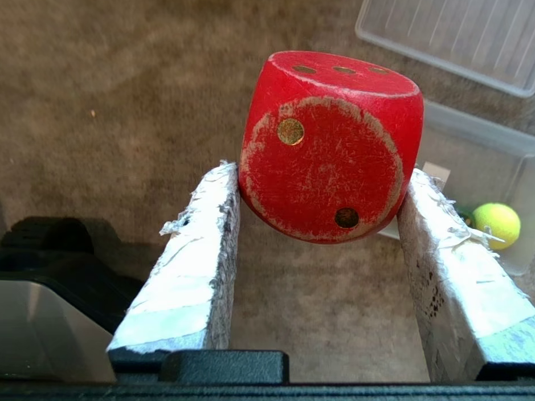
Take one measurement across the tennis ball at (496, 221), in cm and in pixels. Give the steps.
True size ≈ 6.3 cm
Opposite edges: (484, 204), (513, 243)
Size in pixels = sqrt((513 - 484)^2 + (243 - 204)^2) = 49 px
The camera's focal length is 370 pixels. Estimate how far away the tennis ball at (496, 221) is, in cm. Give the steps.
Distance = focal length * true size / size in pixels = 370 * 6.3 / 49 = 47.6 cm
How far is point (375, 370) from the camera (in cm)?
59.8
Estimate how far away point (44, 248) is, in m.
0.453
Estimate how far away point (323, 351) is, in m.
0.593
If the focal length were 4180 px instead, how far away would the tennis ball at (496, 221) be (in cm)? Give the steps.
Distance = focal length * true size / size in pixels = 4180 * 6.3 / 49 = 537.4 cm
